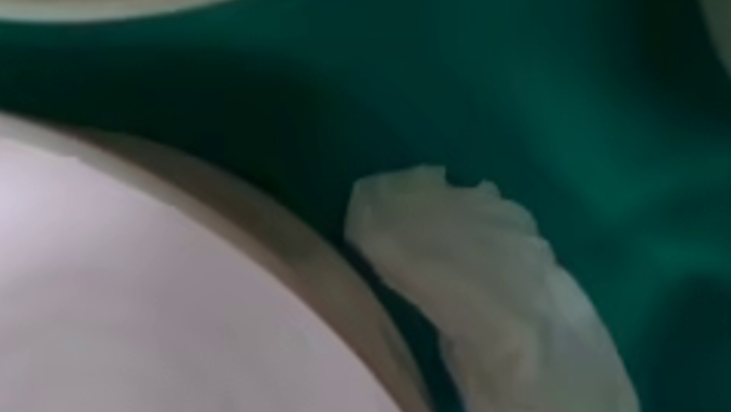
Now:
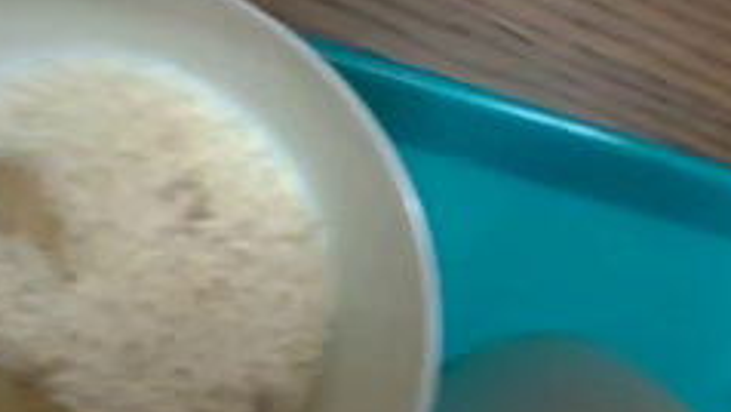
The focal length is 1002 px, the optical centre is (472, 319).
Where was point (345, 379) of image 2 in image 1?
out of view
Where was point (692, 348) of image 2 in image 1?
out of view
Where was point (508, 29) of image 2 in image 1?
out of view
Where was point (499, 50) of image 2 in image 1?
out of view
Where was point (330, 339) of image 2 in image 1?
out of view
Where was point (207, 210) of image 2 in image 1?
out of view
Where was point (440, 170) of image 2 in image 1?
out of view
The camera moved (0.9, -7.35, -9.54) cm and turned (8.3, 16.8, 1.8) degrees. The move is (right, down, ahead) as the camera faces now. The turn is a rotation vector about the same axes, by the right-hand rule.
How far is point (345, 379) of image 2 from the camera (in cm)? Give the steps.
Match in image 1: out of view, so can't triangulate
Depth by eye: about 19.2 cm
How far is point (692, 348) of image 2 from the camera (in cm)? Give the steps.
Match in image 1: out of view, so can't triangulate
Depth by eye: about 23.7 cm
